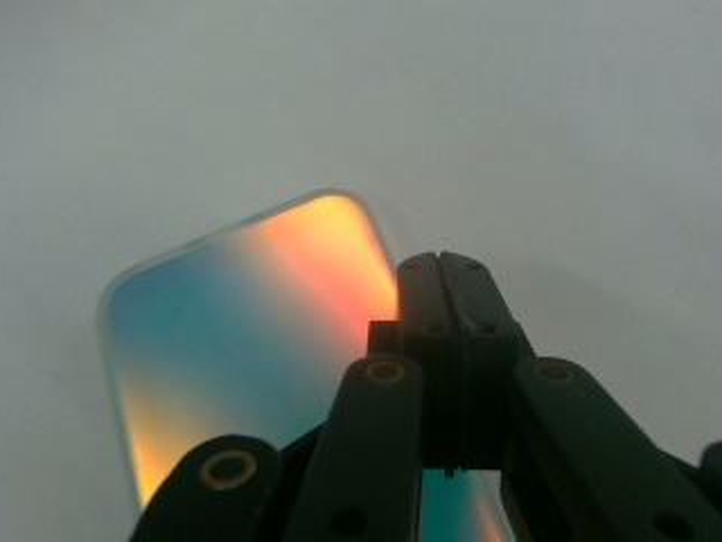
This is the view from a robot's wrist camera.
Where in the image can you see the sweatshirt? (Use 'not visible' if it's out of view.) not visible
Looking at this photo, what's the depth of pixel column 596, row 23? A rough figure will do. 139 millimetres.
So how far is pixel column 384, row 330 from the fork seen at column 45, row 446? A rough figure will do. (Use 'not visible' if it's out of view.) not visible
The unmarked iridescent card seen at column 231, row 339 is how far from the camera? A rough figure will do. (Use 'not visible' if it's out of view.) 127 millimetres.
